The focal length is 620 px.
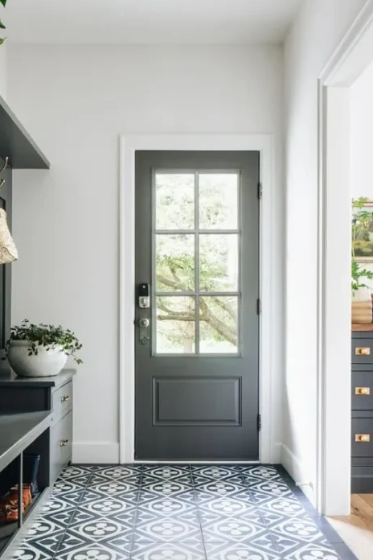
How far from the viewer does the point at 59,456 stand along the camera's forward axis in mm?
3385

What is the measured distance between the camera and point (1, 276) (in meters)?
3.70

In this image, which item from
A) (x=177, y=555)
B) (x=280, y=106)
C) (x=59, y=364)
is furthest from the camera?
(x=280, y=106)

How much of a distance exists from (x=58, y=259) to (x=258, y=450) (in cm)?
176

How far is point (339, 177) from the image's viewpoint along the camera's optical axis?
3000 mm

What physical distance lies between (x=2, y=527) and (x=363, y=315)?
2.11 meters

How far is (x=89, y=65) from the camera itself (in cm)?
398

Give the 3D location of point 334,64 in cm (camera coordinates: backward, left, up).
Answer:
(-282, -67, 97)

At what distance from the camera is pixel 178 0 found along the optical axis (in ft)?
11.3

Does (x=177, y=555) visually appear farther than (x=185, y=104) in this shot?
No

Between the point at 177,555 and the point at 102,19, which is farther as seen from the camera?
the point at 102,19

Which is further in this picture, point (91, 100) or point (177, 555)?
point (91, 100)

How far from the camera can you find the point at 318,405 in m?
3.06

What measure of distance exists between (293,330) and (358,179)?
43.5 inches

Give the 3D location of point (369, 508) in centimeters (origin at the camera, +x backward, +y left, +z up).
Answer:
(-314, -91, -114)

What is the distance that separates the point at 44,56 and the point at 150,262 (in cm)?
149

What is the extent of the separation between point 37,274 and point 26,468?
4.23 ft

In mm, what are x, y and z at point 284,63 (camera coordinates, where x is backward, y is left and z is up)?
(-3994, -625, 1389)

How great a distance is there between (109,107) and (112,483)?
7.54 feet

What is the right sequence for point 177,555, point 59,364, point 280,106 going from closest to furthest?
point 177,555
point 59,364
point 280,106

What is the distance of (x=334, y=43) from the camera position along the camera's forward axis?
2845mm

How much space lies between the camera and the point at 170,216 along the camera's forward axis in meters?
3.99

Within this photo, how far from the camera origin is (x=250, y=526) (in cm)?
286
